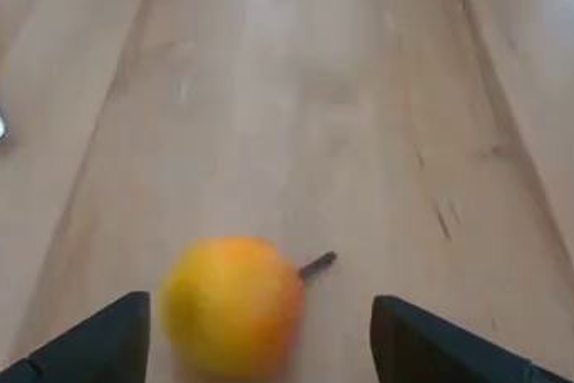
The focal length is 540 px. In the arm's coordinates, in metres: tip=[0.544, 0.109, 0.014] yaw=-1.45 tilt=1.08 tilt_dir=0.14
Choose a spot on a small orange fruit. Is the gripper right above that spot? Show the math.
Small orange fruit: pixel (233, 305)
Going straight down, the gripper lands at: (270, 329)
Gap right in the image ≈ -0.007 m
Gap up in the image ≈ 0.005 m
Image right, in the arm's axes = (cos(yaw), sin(yaw)) = (cos(-1.45), sin(-1.45)) = (0.121, -0.993)
Image up, in the arm's axes = (-sin(yaw), cos(yaw)) = (0.993, 0.121)
Move = gap right × image right + gap up × image up = -0.007 × (0.121, -0.993) + 0.005 × (0.993, 0.121) = (0.004, 0.008) m
Goal = tip + move = (0.544, 0.109) + (0.004, 0.008) = (0.548, 0.117) m
Length of the move = √(0.004² + 0.008²) = 0.009 m
Lined up (within 0.02 m)? 0.009 < 0.02, so yes
